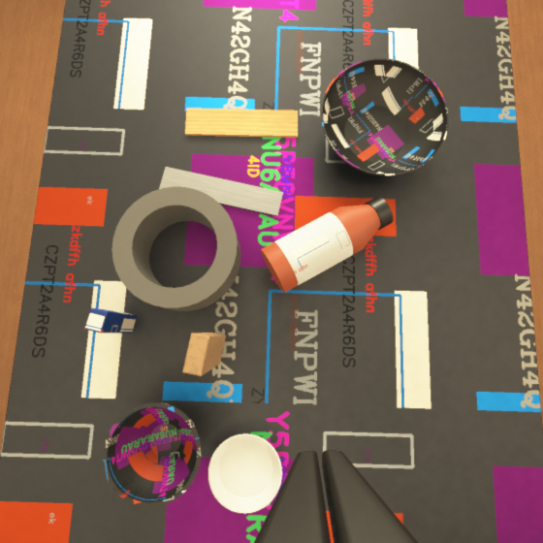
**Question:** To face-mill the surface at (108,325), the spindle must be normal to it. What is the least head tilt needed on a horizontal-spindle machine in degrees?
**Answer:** 1 deg

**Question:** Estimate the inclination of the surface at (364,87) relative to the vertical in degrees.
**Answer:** 47 deg

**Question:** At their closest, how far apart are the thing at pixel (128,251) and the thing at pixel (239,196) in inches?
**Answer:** 0.3 inches

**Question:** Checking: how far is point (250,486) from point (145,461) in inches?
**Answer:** 3.9 inches

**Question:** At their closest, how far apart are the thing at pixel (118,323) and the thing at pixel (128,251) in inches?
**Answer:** 0.8 inches

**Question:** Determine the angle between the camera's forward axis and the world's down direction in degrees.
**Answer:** 9 deg

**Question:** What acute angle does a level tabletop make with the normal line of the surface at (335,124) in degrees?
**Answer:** 48 deg

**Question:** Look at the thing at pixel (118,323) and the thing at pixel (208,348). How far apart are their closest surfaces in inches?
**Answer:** 3.0 inches

